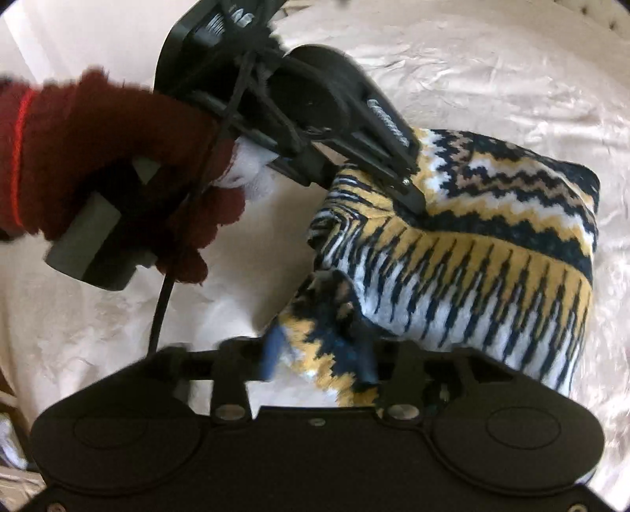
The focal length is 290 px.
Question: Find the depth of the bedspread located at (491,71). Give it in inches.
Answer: 13.7 inches

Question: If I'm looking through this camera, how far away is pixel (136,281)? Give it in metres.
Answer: 0.249 metres

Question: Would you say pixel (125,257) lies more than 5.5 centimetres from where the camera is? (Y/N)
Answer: Y

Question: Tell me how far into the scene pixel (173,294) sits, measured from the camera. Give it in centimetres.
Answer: 23.7 centimetres

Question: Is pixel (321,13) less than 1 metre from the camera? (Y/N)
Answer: Y

